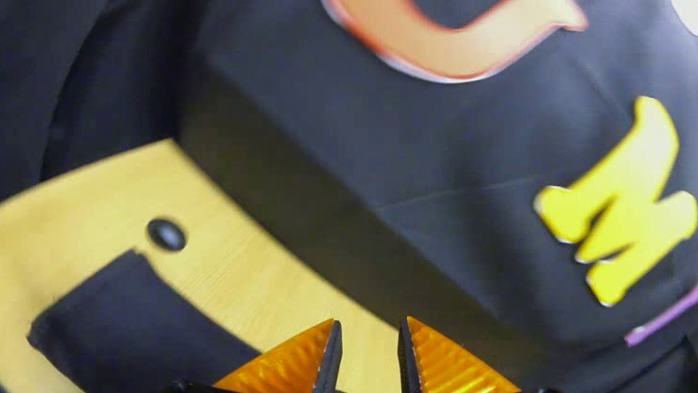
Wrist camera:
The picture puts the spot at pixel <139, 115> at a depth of 42.4 centimetres.
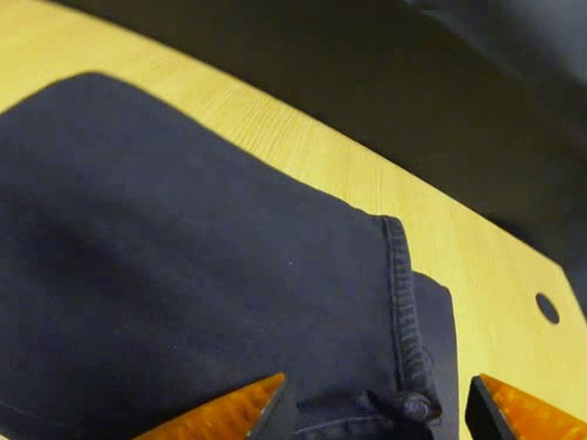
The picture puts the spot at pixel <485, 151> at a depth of 34.8 centimetres.
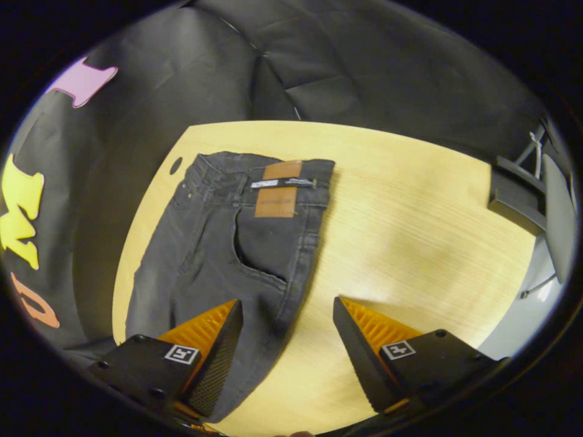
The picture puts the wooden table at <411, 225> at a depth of 13.6 centimetres.
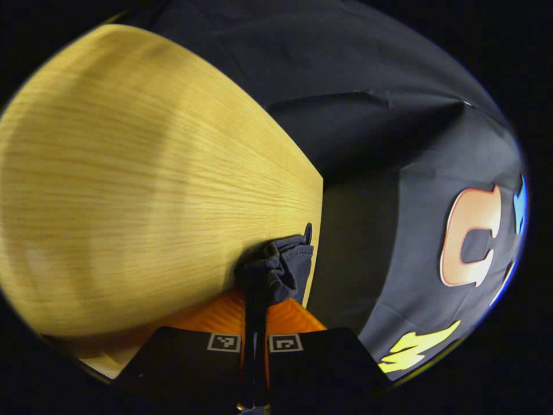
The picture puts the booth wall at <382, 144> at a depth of 35.8 centimetres.
